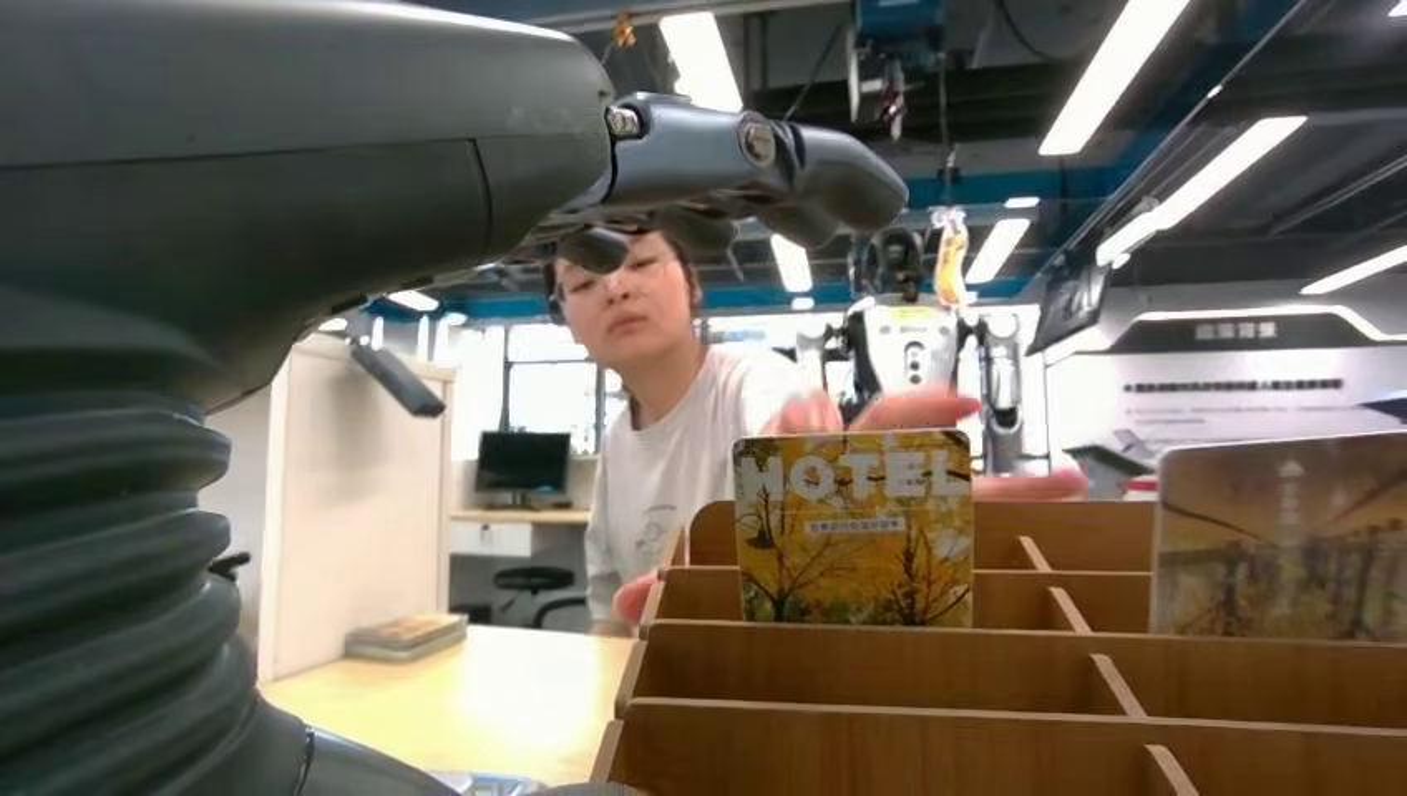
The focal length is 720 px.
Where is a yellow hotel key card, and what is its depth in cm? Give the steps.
Position in the image: (853, 528)
Endpoints: (735, 532), (974, 525)
Size in pixels = √((974 - 735)² + (532 - 525)²) = 239 px
Physical size ≈ 5.2 cm
Distance = focal length × physical size / size in pixels = 720 × 5.2 / 239 = 15.7 cm
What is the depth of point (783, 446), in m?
0.158
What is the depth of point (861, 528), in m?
0.157
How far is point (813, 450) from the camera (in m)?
0.157
